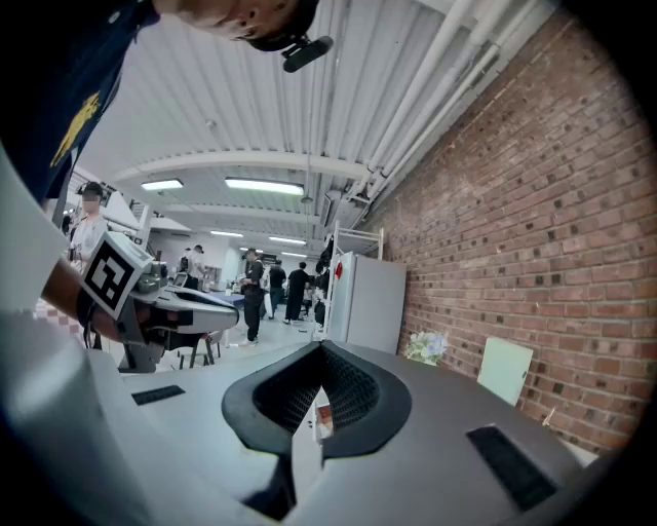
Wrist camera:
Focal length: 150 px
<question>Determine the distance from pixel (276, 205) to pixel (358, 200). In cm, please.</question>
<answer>209.7 cm</answer>
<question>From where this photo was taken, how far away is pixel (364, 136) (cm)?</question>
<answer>146.2 cm</answer>
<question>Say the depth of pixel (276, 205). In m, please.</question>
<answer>3.459 m</answer>
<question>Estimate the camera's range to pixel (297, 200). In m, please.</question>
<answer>3.135 m</answer>
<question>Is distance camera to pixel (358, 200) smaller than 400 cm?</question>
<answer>Yes</answer>
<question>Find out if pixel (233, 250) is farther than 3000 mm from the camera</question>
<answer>Yes</answer>
